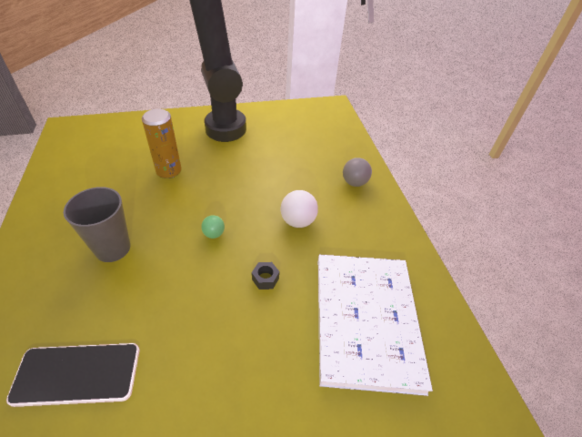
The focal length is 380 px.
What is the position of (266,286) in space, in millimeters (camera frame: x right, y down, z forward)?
(-38, 106, 594)

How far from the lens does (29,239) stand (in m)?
0.64

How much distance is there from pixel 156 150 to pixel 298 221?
30.7cm

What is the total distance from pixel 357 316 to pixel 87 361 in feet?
1.25

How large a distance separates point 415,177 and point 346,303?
1.56 meters

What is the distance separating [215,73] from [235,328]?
0.49m

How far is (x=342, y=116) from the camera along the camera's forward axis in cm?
95.7

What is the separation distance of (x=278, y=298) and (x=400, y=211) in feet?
0.99

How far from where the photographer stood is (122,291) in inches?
22.90

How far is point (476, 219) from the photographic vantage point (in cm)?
180.4

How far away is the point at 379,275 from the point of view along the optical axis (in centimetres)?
61.0

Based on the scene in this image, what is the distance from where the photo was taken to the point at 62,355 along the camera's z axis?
50.0 cm

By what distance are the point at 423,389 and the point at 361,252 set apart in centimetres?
23.6

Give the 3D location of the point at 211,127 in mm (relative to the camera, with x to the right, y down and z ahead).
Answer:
(-179, -203, 841)

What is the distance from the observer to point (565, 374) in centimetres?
132.7

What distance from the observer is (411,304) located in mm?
577

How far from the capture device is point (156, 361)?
511mm

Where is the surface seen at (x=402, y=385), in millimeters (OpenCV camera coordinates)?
(142, 213, 495)
